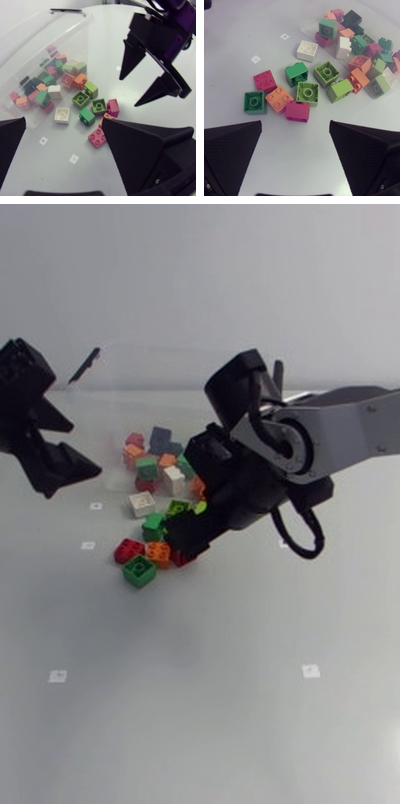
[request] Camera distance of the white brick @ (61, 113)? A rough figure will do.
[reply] 28 centimetres
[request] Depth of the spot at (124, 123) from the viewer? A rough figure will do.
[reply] 8 centimetres
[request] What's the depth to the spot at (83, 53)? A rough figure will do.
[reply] 29 centimetres
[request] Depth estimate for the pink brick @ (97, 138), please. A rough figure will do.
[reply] 25 centimetres
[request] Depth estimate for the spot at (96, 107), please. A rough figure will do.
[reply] 28 centimetres
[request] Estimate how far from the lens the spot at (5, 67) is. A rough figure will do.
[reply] 25 centimetres
